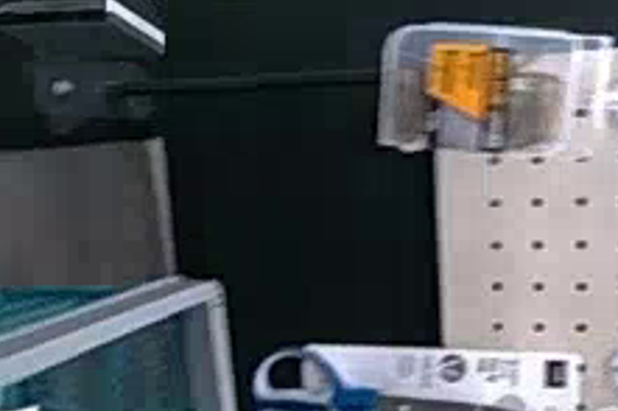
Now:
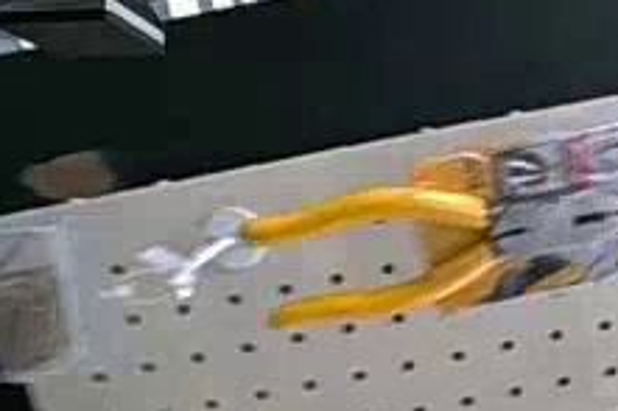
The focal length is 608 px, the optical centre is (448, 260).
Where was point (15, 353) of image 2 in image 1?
[518, 133]
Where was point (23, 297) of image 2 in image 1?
[534, 91]
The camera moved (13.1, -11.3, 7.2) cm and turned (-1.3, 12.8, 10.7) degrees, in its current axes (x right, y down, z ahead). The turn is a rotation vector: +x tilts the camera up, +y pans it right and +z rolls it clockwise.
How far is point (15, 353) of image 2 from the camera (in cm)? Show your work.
In image 1: (518, 133)
Lens distortion: small
Without the rotation = (518, 133) rotated by (1.3, -12.8, -10.7) degrees = (356, 120)
Shift in x = 356 - 15 = 341 px
Pixels from centre = 356 - 448 = -92 px
Depth = (focal length * move right - pixels from centre * move ahead) / shift = (608 * 13.1 - (-92) * 7.2) / 341 = (7964.8 - (-662.4)) / 341 = 8627.2 / 341 = 25.3 cm
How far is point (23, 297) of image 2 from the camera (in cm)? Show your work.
In image 1: (534, 91)
Lens distortion: small
Without the rotation = (534, 91) rotated by (1.3, -12.8, -10.7) degrees = (364, 76)
Shift in x = 364 - 23 = 341 px
Pixels from centre = 364 - 448 = -84 px
Depth = (focal length * move right - pixels from centre * move ahead) / shift = (608 * 13.1 - (-84) * 7.2) / 341 = (7964.8 - (-604.8)) / 341 = 8569.6 / 341 = 25.1 cm
